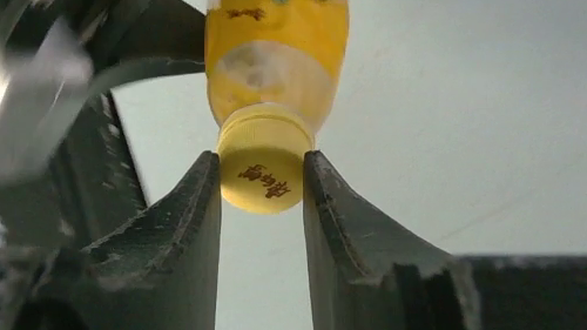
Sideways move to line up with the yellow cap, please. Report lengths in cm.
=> Right by 0.1 cm.
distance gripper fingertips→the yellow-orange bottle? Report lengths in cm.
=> 6.0 cm.
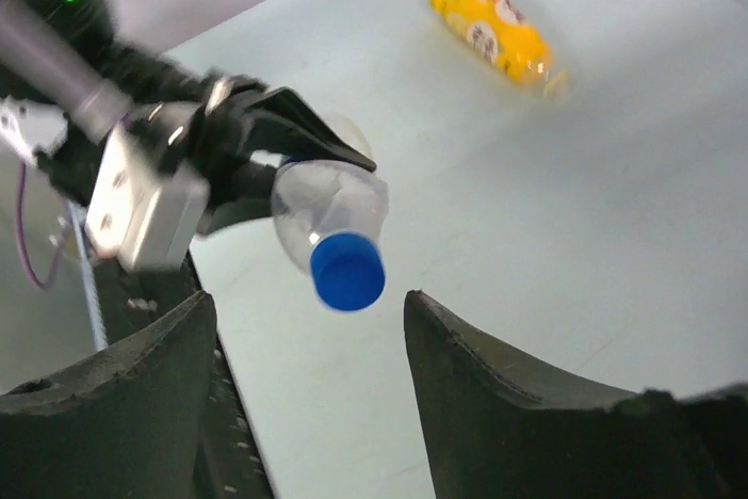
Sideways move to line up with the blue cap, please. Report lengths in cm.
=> Right by 1.5 cm.
